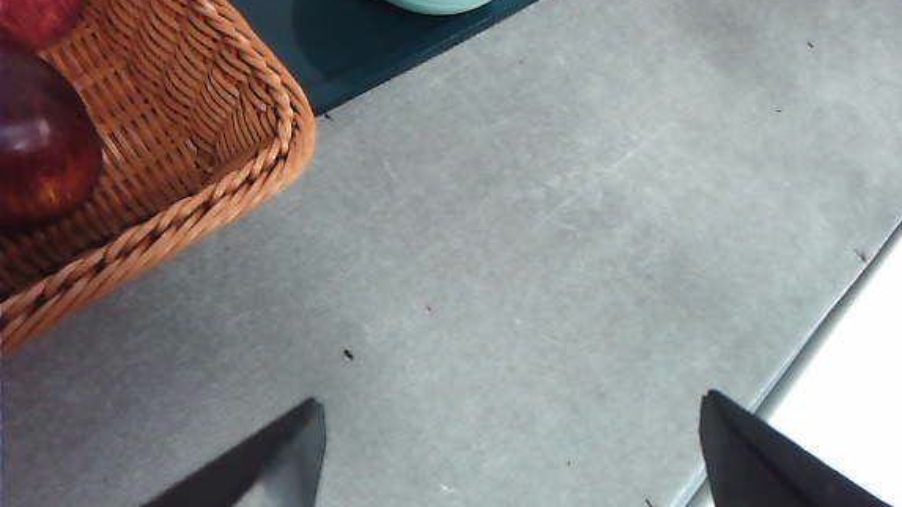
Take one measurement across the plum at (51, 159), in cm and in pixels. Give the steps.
True size: about 5.7 cm
Endpoints: (51, 65), (51, 218)
Size in the image = 218 - 65 = 153 px
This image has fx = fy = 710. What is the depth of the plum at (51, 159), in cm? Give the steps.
Depth = focal length * true size / size in the image = 710 * 5.7 / 153 = 26.5 cm
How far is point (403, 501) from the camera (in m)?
0.303
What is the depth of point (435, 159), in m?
0.370
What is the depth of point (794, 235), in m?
0.436
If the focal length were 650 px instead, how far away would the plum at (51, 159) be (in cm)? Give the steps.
Depth = focal length * true size / size in the image = 650 * 5.7 / 153 = 24.2 cm
